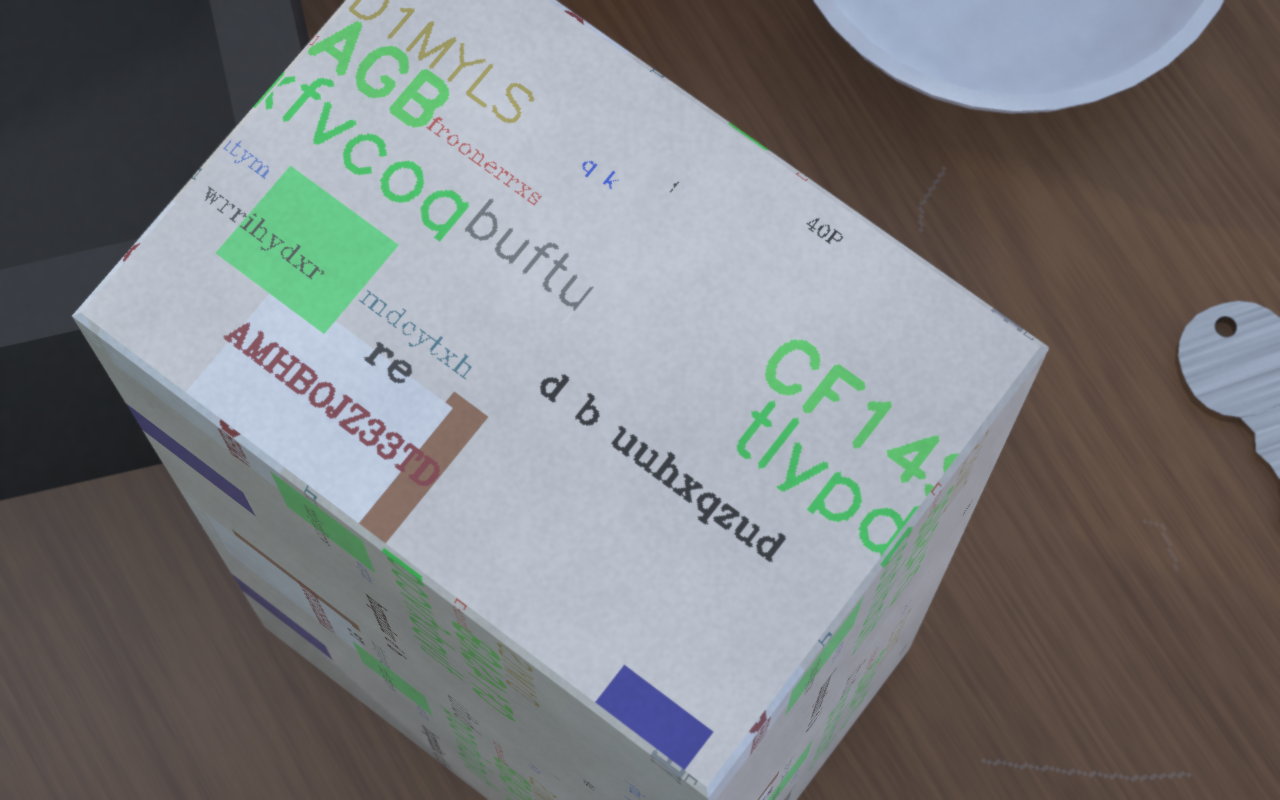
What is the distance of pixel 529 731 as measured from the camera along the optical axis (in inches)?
13.81

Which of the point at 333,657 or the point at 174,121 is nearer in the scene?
the point at 333,657

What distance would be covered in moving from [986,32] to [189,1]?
0.146 metres

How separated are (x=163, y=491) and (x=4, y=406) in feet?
0.169

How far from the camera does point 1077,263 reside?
49.3 cm

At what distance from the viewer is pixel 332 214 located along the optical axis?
315mm

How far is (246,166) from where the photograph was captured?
0.317 m

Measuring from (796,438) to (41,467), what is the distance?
0.658 ft

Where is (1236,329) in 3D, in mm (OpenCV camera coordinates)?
(105, -12, 486)

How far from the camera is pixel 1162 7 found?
0.494 metres

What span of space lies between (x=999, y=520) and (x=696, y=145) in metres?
0.179

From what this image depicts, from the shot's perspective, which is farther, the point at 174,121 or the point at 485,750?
the point at 174,121

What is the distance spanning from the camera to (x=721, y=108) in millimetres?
502

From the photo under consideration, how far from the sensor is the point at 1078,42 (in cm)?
50.0

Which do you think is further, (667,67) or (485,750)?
(667,67)

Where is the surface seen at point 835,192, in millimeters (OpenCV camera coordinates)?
(35, -37, 497)

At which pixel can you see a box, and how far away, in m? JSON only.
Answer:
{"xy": [558, 406], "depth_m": 0.308}

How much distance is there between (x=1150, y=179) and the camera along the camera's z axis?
1.634 feet
